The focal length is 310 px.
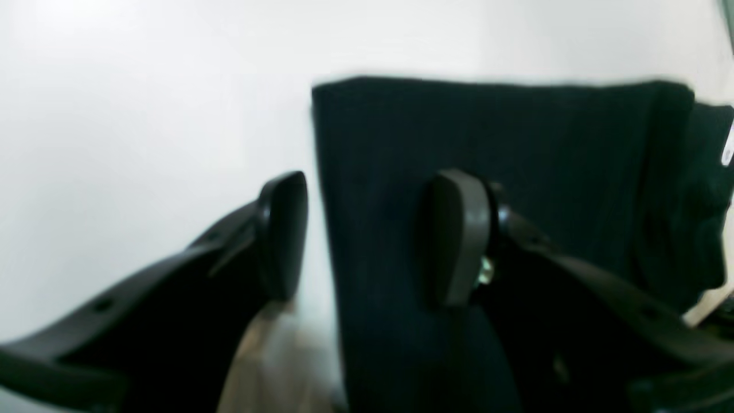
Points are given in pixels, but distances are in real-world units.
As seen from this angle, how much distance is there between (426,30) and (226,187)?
10.4cm

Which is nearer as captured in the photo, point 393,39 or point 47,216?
point 47,216

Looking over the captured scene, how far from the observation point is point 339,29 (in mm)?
115

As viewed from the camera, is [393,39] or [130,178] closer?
[130,178]

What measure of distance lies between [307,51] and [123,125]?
6.2 cm

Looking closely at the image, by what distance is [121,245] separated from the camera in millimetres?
92

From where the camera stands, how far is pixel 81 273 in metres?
0.088

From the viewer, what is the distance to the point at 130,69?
3.45 inches

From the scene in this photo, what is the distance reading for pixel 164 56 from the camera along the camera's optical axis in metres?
0.091

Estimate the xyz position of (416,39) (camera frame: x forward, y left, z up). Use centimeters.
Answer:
(13.1, -1.8, 7.2)

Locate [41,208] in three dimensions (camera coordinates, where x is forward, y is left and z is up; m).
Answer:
(0.082, 0.090, 0.000)

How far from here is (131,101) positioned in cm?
8.9

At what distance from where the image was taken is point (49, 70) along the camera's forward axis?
0.262 ft

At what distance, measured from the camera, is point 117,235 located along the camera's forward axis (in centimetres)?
9.1

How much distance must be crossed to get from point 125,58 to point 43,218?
0.162 ft

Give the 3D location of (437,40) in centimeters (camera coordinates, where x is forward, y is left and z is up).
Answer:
(13.5, -2.8, 7.4)

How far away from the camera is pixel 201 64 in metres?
0.095

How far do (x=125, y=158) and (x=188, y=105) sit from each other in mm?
24

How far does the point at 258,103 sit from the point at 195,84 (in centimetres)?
1.9

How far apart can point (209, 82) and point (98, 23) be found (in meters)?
0.030
